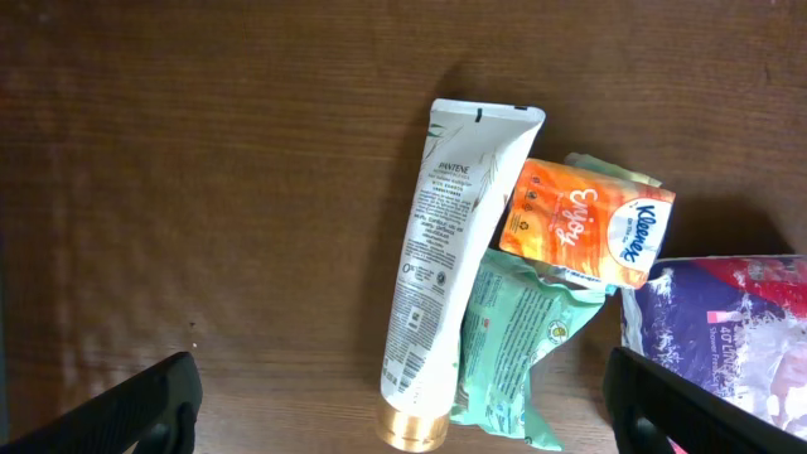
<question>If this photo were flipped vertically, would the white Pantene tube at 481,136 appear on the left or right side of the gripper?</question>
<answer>Right.</answer>
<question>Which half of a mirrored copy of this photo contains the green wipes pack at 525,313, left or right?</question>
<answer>Left.</answer>
